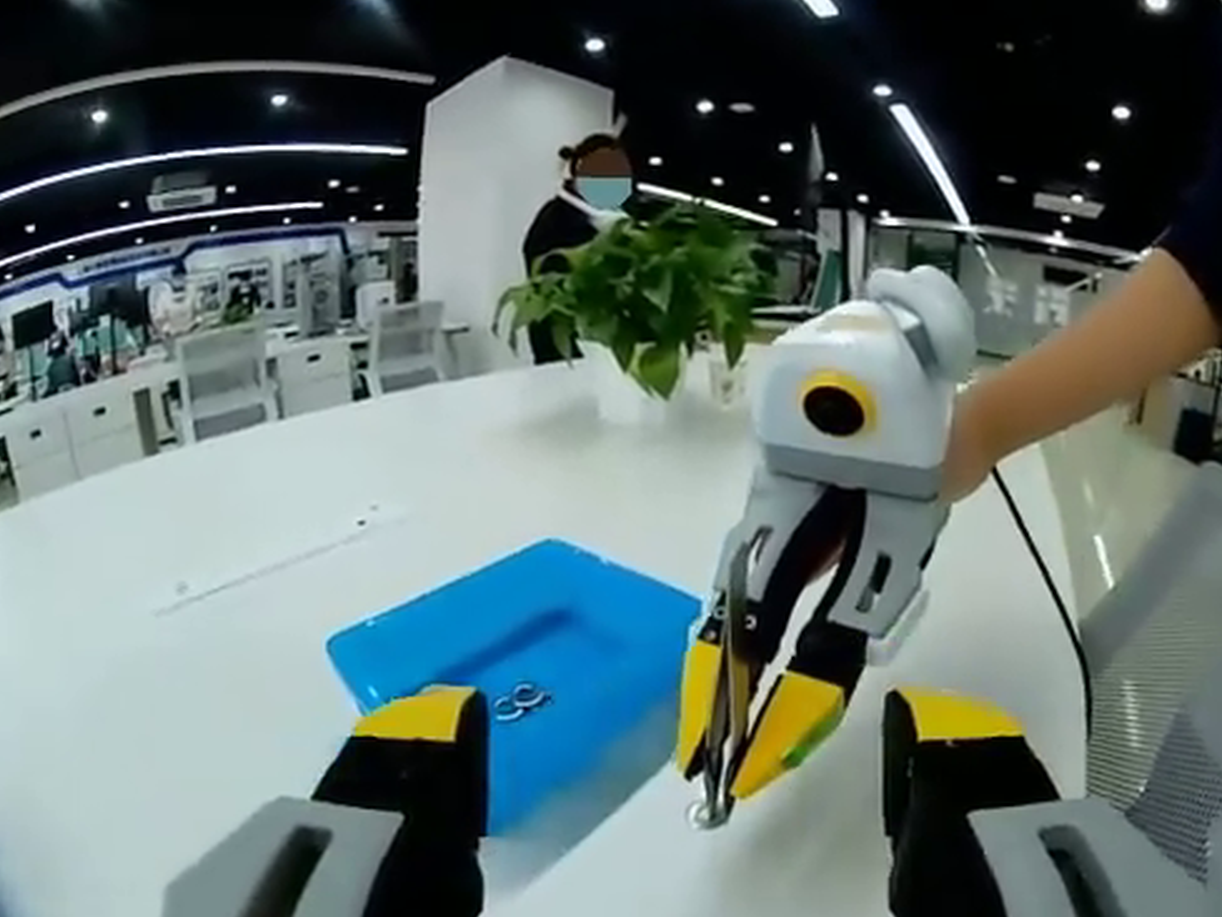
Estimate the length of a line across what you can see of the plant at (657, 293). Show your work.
Physical size: about 28.3 cm
Edge pixels: (567, 261), (753, 328)
Size in the image = sqrt((753 - 567)^2 + (328 - 261)^2) = 198 px
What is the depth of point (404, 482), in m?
0.55
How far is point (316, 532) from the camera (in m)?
0.42
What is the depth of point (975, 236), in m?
4.65
